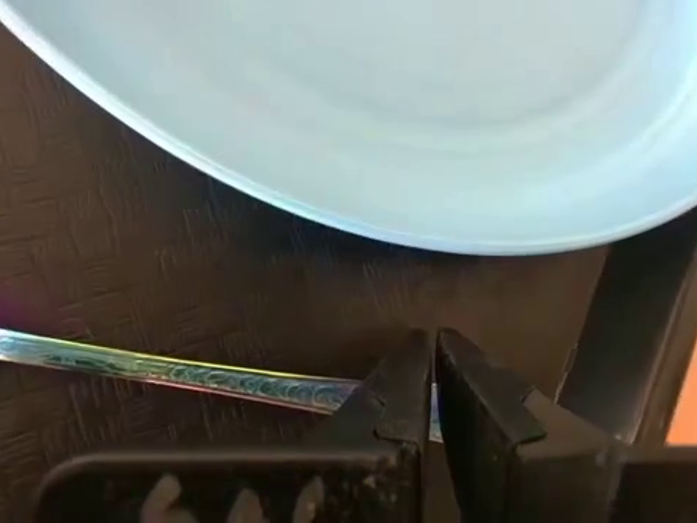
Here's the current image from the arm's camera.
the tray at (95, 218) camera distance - 10.6 cm
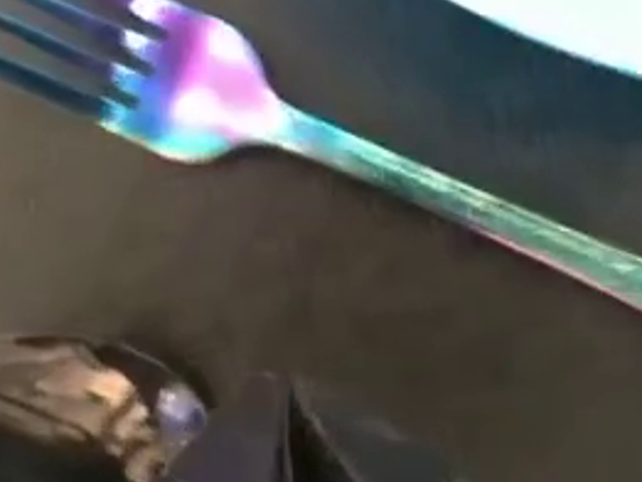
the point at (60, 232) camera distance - 14.5 cm
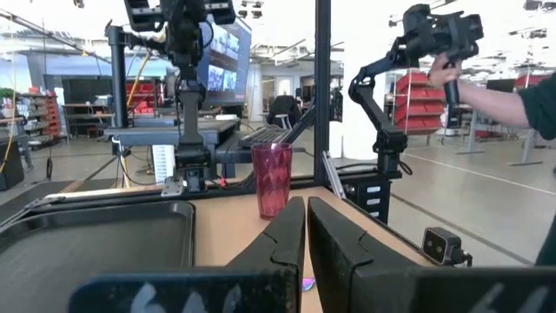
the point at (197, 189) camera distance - 69.6 cm
